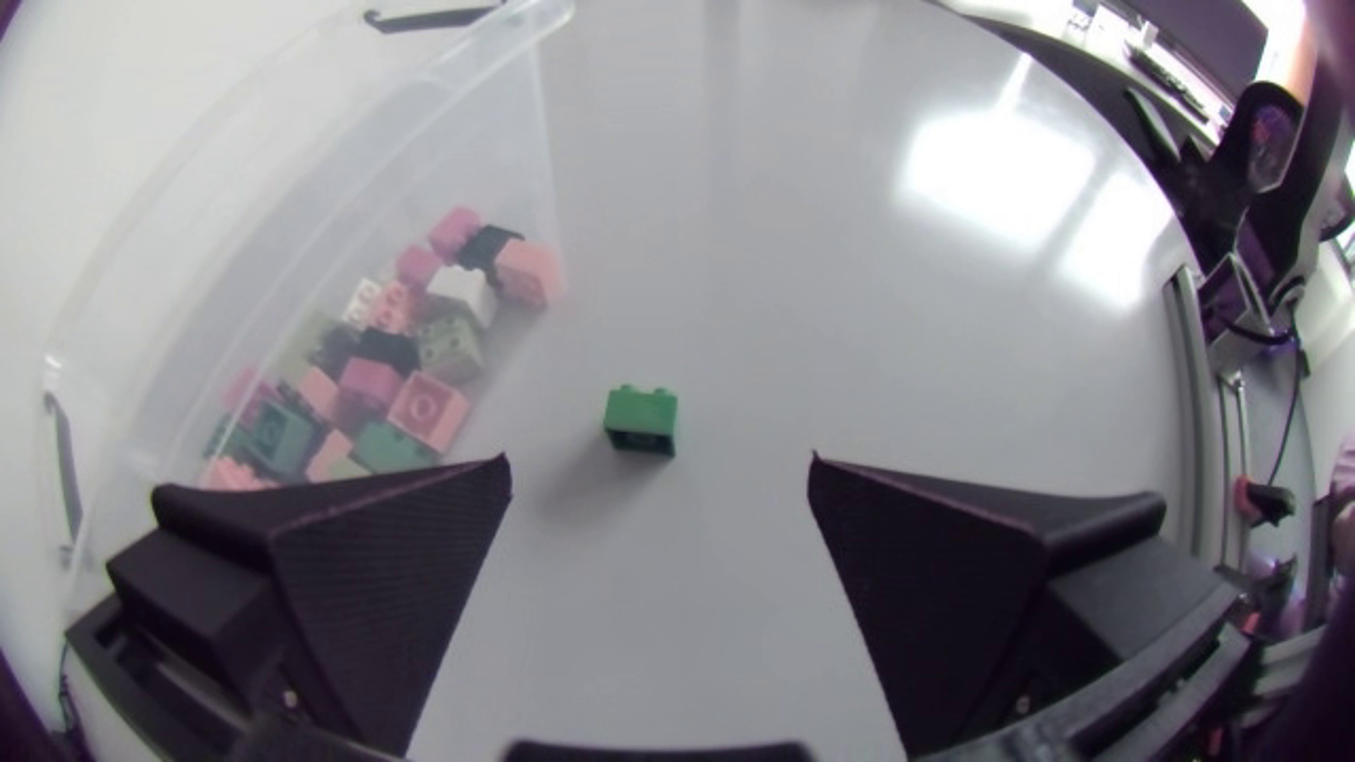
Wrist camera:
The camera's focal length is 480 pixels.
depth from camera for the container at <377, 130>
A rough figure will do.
10 cm, roughly.
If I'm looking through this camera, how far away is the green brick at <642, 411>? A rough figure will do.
21 cm.
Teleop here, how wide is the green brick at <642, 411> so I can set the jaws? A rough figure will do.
Approximately 3 cm.
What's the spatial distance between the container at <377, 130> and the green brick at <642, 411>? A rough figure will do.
I get 15 cm.
